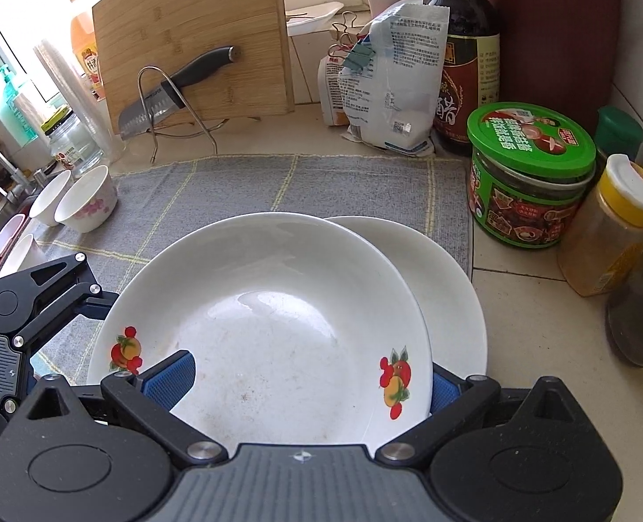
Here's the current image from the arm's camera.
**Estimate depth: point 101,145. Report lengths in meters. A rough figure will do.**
0.49

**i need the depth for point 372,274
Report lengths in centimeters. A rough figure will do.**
14

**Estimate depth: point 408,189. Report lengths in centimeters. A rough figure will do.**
29

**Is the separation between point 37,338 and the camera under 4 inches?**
no

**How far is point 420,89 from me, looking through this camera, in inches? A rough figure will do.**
10

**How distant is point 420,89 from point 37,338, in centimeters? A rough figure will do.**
33

